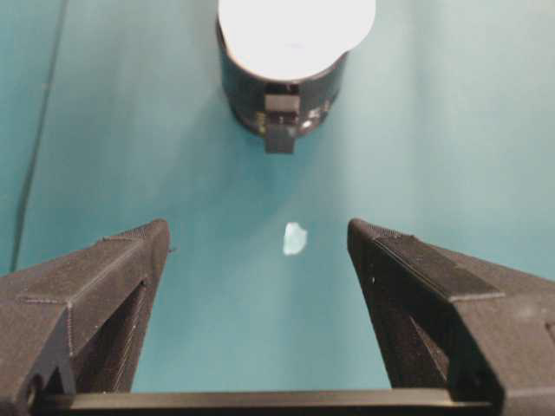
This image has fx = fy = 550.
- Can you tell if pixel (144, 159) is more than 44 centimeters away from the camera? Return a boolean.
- False
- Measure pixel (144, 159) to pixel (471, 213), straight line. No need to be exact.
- The estimated distance from pixel (471, 213) to pixel (144, 159) is 19 centimeters.
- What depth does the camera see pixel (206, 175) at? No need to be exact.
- The camera sees pixel (206, 175) at a depth of 32 centimeters.
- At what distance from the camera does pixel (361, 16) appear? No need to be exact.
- Looking through the camera, pixel (361, 16) is about 27 centimeters away.
